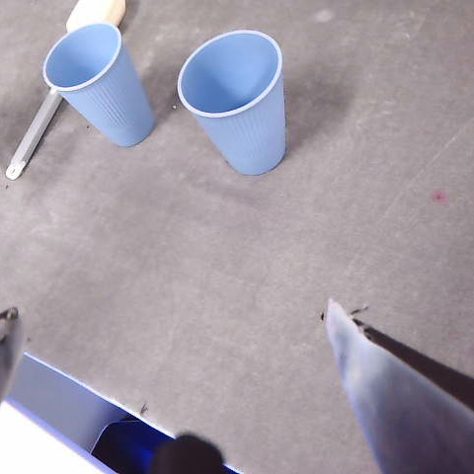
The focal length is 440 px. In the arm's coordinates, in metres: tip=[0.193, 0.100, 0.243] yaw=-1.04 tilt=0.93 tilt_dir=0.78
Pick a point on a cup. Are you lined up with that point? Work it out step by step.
Cup: pixel (88, 66)
Going straight down, the gripper lands at: (278, 421)
Error right in the image ≈ -0.147 m
Error up in the image ≈ 0.332 m
Image right, in the arm's axes = (cos(yaw), sin(yaw)) = (cos(-1.04), sin(-1.04)) = (0.506, -0.862)
Image up, in the arm's axes = (-sin(yaw), cos(yaw)) = (0.862, 0.506)
Move = error right * image right + error up * image up = -0.147 * (0.506, -0.862) + 0.332 * (0.862, 0.506) = (0.212, 0.295) m
Target = tip + move = (0.193, 0.100) + (0.212, 0.295) = (0.405, 0.395) m
Distance to move = sqrt(0.212^2 + 0.295^2) = 0.363 m
Lined up (within 0.02 m)? 0.363 >= 0.02, so no
